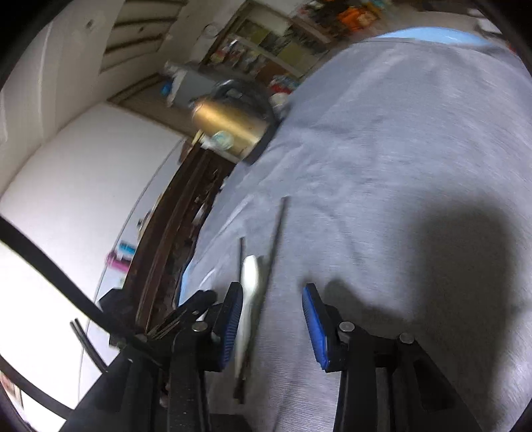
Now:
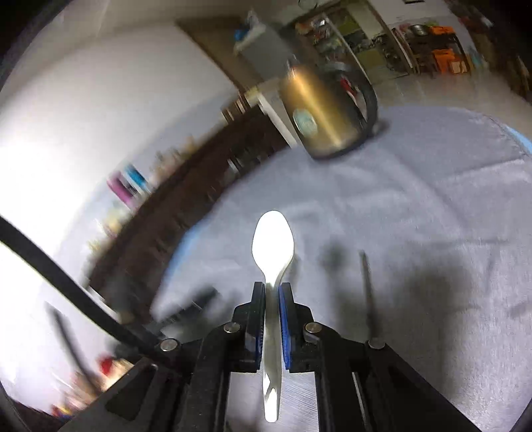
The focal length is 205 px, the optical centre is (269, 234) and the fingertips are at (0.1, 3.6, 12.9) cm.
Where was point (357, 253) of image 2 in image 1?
[274, 208]
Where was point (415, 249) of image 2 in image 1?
[309, 177]
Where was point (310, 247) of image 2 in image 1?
[249, 225]
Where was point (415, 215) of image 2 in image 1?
[308, 155]
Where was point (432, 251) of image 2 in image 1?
[321, 169]
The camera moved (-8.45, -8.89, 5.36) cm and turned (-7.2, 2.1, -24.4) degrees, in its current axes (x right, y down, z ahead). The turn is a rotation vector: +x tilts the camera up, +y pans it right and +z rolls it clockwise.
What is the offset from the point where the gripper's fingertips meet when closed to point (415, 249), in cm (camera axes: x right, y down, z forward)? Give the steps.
In image 1: (309, 177)
Lens distortion: too large to triangulate
Depth ~ 17.7 cm
Right of the camera ~ 15.6 cm
Down from the camera ~ 1.6 cm
From the fingertips = (right, down, depth) - fingertips = (15.6, 1.6, 17.7) - (0.1, 3.6, 12.9) = (15.5, -2.0, 4.8) cm
Is that point where the fingertips would close? no
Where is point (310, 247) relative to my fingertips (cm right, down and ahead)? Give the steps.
In image 1: (249, 225)
Lens distortion: small
Corrected for the turn = (249, 225) rotated by (7.2, -2.1, 24.4) degrees = (252, 190)
Shift in x = 252 - 310 = -58 px
Pixels from centre = 252 - 269 = -17 px
Depth = (focal length * move right - pixels from centre * move ahead) / shift = (205 * (-8.45) - (-17) * 5.36) / (-58) = (-1732.25 - (-91.12)) / (-58) = -1641.13 / (-58) = 28.3 cm
Right of the camera = (x - centre x) * depth / focal length = (310 - 269) * 28.3 / 205 = 5.7 cm
Down from the camera = (y - centre y) * depth / focal length = (247 - 234) * 28.3 / 205 = 1.8 cm
From the fingertips = (right, down, depth) - fingertips = (5.7, 1.8, 28.3) - (0.1, 3.6, 12.9) = (5.6, -1.8, 15.4) cm
Is that point where the fingertips would close? no
